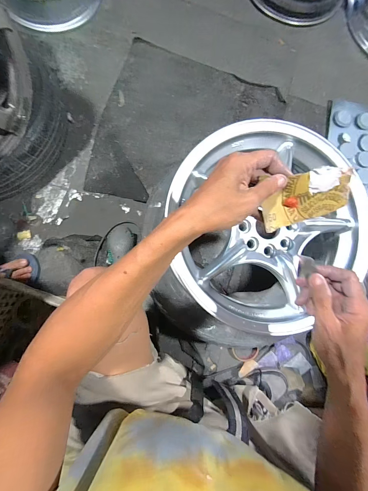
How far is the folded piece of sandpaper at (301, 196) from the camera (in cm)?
29.8
